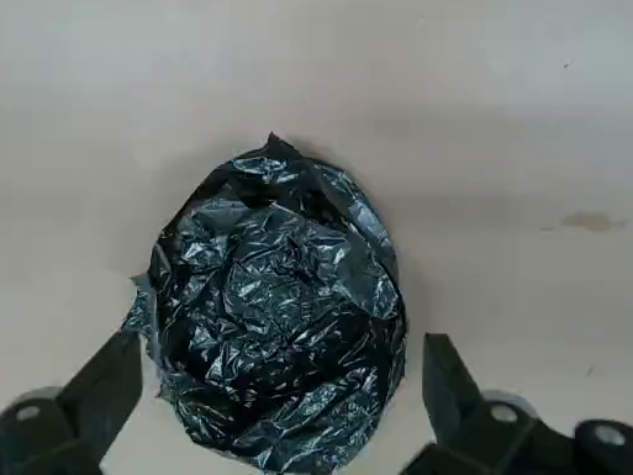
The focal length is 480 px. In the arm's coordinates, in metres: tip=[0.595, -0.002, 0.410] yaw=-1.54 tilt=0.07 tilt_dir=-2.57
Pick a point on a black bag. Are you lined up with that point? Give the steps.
Black bag: pixel (268, 309)
Where the gripper would land: (295, 177)
Gap right in the picture: about -0.038 m
Gap up in the picture: about -0.179 m
Picture right, in the arm's axes = (cos(yaw), sin(yaw)) = (cos(-1.54), sin(-1.54)) = (0.031, -1.000)
Picture up, in the arm's axes = (-sin(yaw), cos(yaw)) = (1.000, 0.031)
Move = gap right * picture right + gap up * picture up = -0.038 * (0.031, -1.000) + (-0.179) * (1.000, 0.031) = (-0.180, 0.032) m
New position = tip + move = (0.595, -0.002) + (-0.180, 0.032) = (0.415, 0.030) m
Length of the move = sqrt((-0.180)^2 + 0.032^2) = 0.183 m
Lined up (within 0.02 m)? 0.183 >= 0.02, so no
